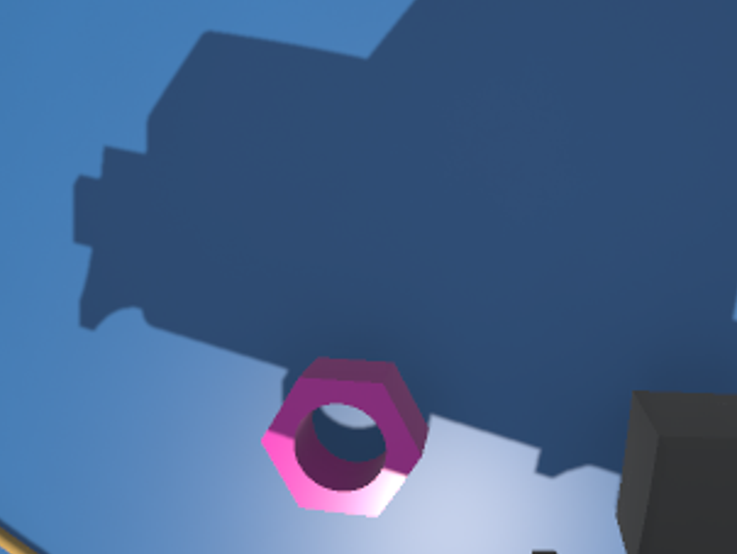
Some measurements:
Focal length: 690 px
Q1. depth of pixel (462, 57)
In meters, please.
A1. 0.12

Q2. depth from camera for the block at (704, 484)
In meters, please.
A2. 0.10

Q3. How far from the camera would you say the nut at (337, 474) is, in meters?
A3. 0.13

